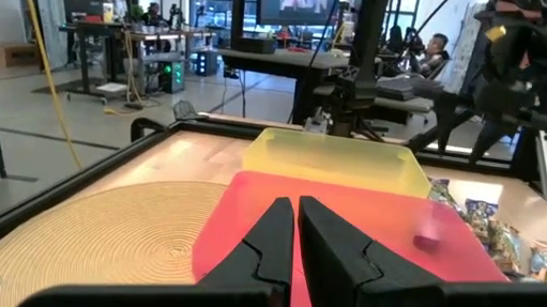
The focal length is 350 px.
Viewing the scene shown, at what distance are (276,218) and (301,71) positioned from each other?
3.887 feet

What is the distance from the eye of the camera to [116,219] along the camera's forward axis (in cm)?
43.2

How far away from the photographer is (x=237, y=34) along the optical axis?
133.4cm

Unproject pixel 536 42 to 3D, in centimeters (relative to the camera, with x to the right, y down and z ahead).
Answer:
(31.9, -13.5, 42.6)

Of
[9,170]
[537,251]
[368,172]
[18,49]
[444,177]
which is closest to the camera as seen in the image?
[537,251]

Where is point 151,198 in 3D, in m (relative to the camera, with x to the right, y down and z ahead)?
(-0.174, 0.064, 0.489)

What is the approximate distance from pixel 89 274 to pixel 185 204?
0.543 feet

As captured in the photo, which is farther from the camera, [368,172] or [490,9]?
[368,172]

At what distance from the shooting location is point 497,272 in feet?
0.964

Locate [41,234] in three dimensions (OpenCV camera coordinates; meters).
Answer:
(-0.266, 0.093, 0.385)

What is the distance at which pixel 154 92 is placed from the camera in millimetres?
4863

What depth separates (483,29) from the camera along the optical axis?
0.468 meters

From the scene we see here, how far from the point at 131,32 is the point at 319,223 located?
15.640ft

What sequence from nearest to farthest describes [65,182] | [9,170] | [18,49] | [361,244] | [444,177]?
[361,244], [65,182], [444,177], [9,170], [18,49]

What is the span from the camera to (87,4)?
4.356m

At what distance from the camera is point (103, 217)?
0.434m

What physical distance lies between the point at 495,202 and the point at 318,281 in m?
0.621

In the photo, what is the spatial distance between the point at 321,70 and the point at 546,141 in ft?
2.220

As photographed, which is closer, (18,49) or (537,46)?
(537,46)

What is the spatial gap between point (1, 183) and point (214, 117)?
2194mm

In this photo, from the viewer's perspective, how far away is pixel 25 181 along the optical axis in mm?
2319

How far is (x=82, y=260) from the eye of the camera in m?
0.354

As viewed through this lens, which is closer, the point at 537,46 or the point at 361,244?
the point at 361,244
